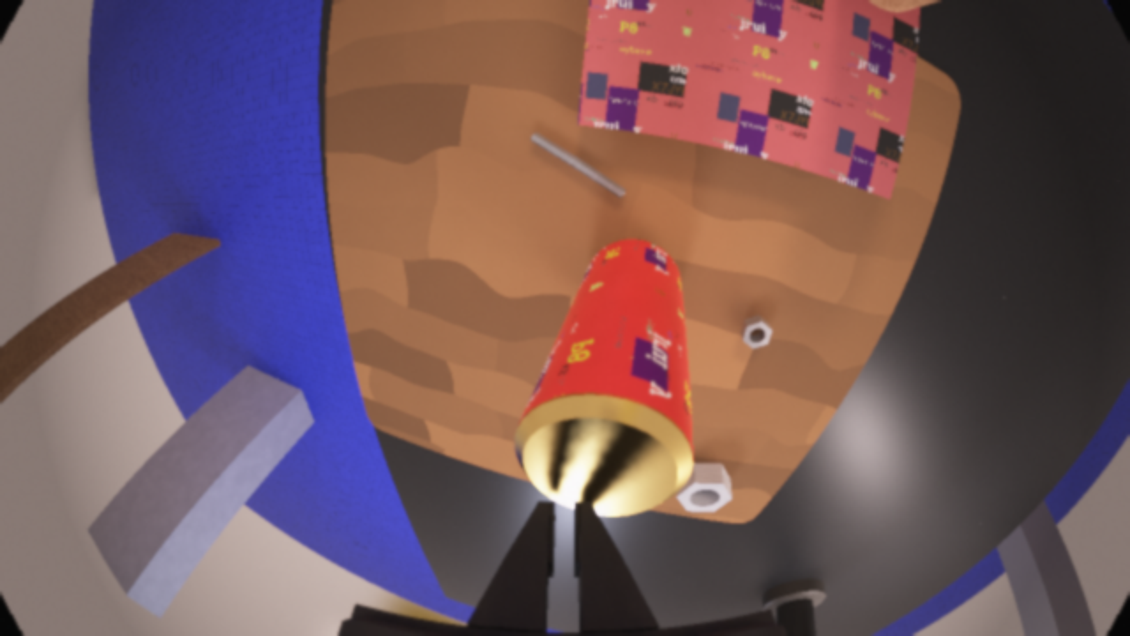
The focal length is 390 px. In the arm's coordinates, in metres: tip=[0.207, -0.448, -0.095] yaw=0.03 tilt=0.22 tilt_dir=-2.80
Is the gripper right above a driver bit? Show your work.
Driver bit: pixel (578, 165)
Spot straight below the gripper: (566, 503)
Error right in the picture ~ -0.022 m (measured parallel to the ground, though from here the point appears right of the landing spot)
Error up in the picture ~ 0.084 m
Picture right, in the arm's axes = (cos(yaw), sin(yaw)) = (cos(0.03), sin(0.03)) = (1.000, 0.030)
Picture up, in the arm's axes = (-sin(yaw), cos(yaw)) = (-0.030, 1.000)
Move = error right * picture right + error up * picture up = -0.022 * (1.000, 0.030) + 0.084 * (-0.030, 1.000) = (-0.025, 0.083) m
New position = tip + move = (0.207, -0.448) + (-0.025, 0.083) = (0.182, -0.365) m
Length of the move = sqrt((-0.025)**2 + 0.083**2) = 0.087 m
Lined up (within 0.02 m)? 0.087 >= 0.02, so no
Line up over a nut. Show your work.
Nut: pixel (760, 336)
Spot straight below the gripper: (566, 503)
Error right in the picture ~ 0.089 m
Error up in the picture ~ -0.006 m (measured parallel to the ground, though from here the point appears above the landing spot)
Picture right, in the arm's axes = (cos(yaw), sin(yaw)) = (cos(0.03), sin(0.03)) = (1.000, 0.030)
Picture up, in the arm's axes = (-sin(yaw), cos(yaw)) = (-0.030, 1.000)
Move = error right * picture right + error up * picture up = 0.089 * (1.000, 0.030) + (-0.006) * (-0.030, 1.000) = (0.089, -0.003) m
New position = tip + move = (0.207, -0.448) + (0.089, -0.003) = (0.296, -0.451) m
Length of the move = sqrt(0.089**2 + (-0.003)**2) = 0.089 m
Lined up before the move (within 0.02 m)? 0.089 >= 0.02, so no
